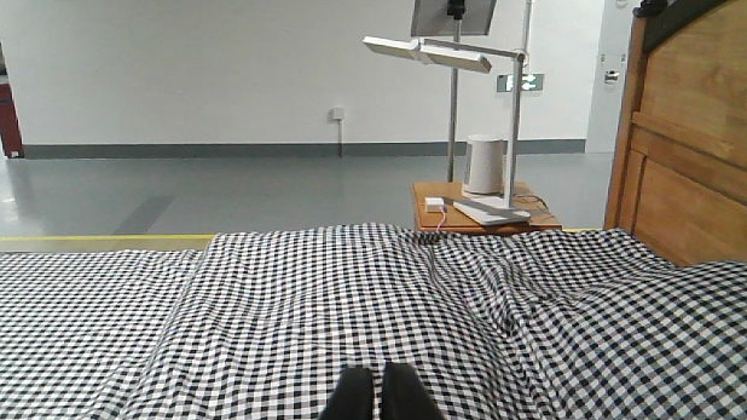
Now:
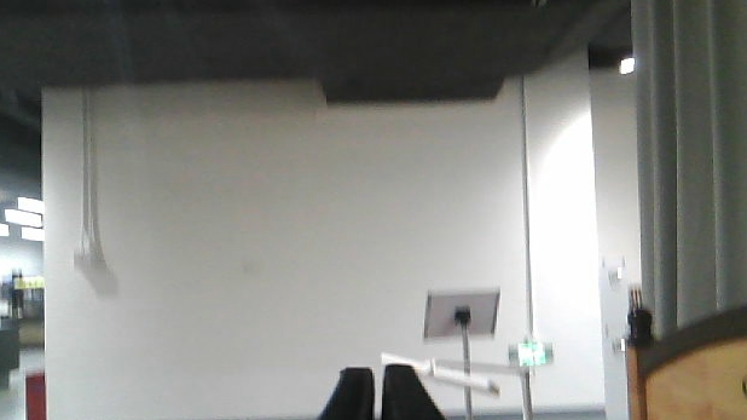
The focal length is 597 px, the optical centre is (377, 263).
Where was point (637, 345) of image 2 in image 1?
[648, 15]
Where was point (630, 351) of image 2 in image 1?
[638, 23]
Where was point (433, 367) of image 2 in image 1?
[420, 44]
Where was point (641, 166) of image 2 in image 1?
out of view
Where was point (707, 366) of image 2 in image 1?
[726, 19]
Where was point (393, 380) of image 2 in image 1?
on the gripper
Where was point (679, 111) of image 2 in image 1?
out of view
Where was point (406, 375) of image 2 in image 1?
on the gripper
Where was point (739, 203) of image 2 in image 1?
out of view
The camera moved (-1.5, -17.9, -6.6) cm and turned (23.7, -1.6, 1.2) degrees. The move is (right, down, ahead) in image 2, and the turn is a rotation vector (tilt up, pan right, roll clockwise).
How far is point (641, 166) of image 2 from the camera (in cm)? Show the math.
Same point in image 1: out of view, so can't triangulate
Estimated depth ≈ 181.1 cm
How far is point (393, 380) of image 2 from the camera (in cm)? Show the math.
Same point in image 1: it moves with the camera, so can't triangulate
Estimated depth ≈ 10.9 cm
